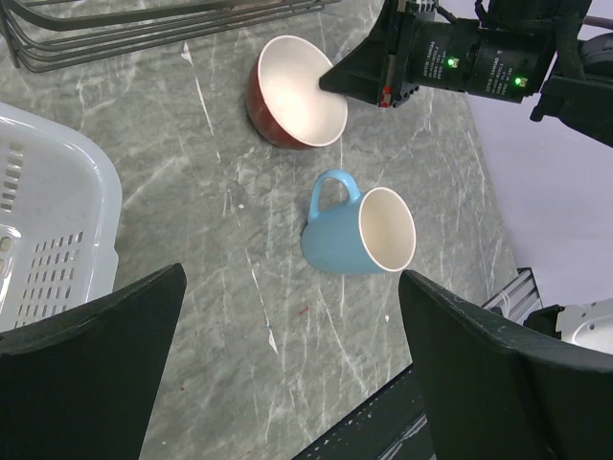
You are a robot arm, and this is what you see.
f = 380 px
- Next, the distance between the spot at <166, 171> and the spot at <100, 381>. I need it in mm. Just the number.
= 275
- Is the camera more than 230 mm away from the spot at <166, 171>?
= Yes.
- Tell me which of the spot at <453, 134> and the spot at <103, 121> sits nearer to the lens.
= spot at <103, 121>
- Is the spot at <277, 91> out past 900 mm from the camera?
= No.
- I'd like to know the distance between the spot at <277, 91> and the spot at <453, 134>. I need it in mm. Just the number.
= 414
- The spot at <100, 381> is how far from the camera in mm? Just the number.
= 91
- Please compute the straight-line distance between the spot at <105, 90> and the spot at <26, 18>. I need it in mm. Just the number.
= 70
